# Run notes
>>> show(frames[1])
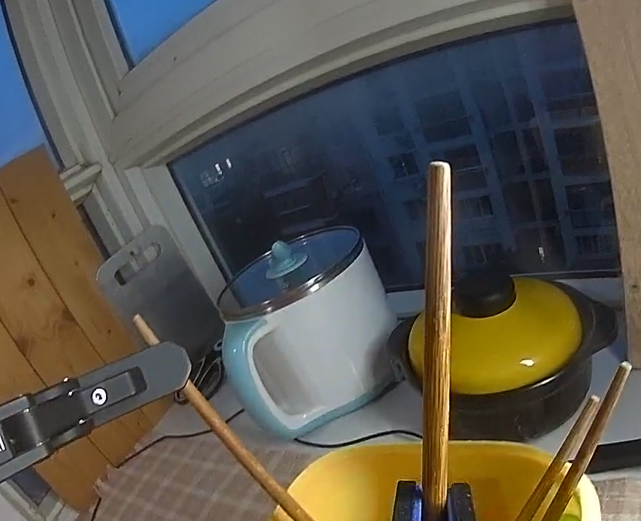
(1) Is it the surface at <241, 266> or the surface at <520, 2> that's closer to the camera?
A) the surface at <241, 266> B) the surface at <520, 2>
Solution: B
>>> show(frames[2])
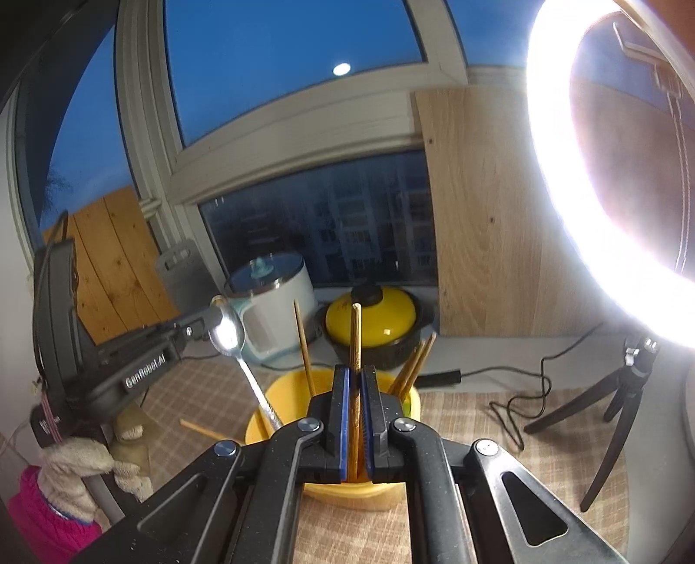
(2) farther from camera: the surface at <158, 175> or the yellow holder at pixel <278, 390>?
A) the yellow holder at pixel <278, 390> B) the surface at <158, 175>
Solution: B
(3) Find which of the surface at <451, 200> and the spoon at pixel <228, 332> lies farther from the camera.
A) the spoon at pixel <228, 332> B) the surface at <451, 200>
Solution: B
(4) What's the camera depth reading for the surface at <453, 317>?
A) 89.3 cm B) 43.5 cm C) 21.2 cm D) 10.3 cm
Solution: B
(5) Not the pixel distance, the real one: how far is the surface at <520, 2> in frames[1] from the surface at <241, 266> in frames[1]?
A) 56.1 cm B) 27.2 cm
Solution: A
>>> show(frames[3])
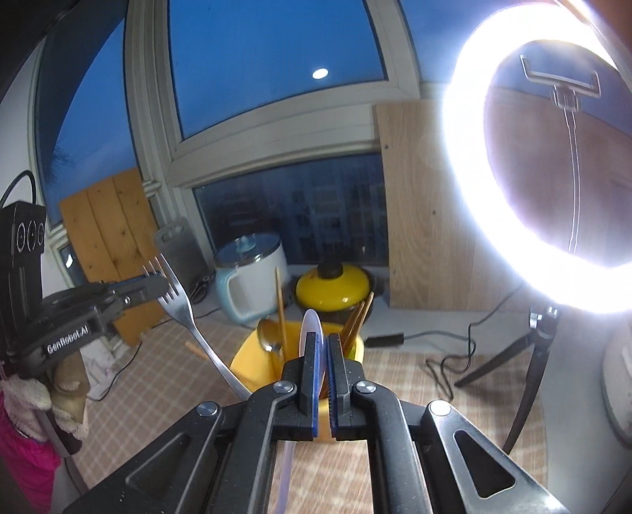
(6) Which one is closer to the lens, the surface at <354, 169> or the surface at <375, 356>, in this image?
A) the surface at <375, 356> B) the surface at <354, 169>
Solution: A
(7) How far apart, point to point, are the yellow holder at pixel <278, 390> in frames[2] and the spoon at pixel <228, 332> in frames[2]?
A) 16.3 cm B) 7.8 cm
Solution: B
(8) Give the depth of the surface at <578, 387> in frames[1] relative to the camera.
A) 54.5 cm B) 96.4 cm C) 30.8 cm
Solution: C
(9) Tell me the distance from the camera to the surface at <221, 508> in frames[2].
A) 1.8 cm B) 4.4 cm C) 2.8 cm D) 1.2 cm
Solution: B
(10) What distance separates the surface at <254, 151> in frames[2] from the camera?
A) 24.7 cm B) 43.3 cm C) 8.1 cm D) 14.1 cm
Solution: B
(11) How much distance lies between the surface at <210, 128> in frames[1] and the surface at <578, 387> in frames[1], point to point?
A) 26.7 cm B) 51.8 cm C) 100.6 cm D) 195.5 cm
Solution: B
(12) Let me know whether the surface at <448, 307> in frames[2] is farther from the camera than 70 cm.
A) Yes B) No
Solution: B
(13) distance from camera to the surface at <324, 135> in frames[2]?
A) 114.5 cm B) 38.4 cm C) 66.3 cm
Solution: B
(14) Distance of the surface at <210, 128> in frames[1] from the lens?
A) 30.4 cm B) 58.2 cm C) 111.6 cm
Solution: B
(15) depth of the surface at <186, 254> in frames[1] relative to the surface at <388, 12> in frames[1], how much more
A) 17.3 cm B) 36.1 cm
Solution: B
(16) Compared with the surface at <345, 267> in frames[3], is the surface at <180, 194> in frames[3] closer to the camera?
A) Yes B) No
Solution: B
